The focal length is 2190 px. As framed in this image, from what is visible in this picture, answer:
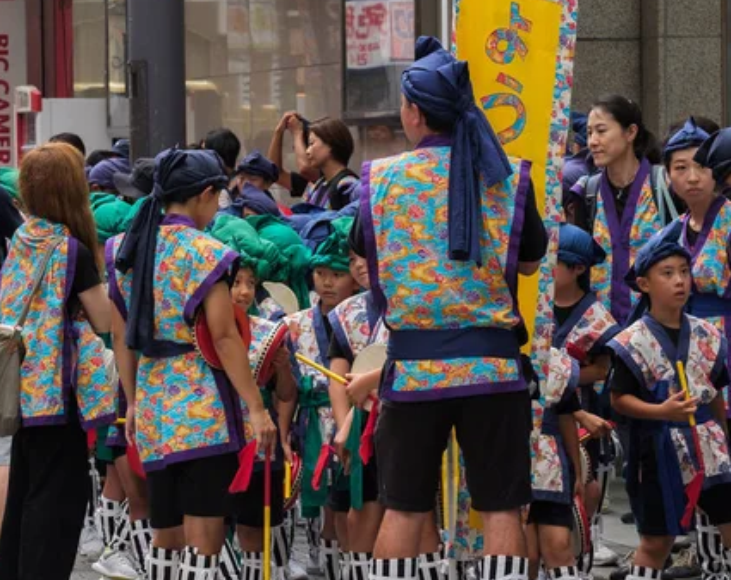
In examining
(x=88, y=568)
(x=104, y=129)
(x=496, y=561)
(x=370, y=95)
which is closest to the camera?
(x=496, y=561)

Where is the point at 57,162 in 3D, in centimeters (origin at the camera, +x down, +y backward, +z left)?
(-50, -866, 122)

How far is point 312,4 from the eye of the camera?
630 inches

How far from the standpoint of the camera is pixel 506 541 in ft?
24.3

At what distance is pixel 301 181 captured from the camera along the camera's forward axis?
42.3ft

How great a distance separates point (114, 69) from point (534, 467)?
45.7ft

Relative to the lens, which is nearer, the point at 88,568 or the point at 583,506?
the point at 583,506

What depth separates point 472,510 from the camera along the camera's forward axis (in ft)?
25.9

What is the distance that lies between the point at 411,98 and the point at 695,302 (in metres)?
2.16

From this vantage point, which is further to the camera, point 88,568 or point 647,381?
point 88,568

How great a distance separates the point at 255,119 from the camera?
56.5 feet

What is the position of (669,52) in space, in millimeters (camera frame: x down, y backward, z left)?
(-1404, -12961, -1801)

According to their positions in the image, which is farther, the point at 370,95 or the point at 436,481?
the point at 370,95

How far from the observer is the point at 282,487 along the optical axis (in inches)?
337

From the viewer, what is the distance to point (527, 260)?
290 inches

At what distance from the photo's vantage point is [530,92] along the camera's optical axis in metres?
8.02

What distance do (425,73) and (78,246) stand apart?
6.59 ft

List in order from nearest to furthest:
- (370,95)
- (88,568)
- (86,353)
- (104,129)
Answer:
(86,353), (88,568), (370,95), (104,129)

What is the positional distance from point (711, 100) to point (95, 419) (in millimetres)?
5505

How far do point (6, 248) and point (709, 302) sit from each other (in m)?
3.13

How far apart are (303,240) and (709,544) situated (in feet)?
7.02

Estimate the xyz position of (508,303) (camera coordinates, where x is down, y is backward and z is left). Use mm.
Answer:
(46, -7375, -481)

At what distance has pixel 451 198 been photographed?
23.8ft
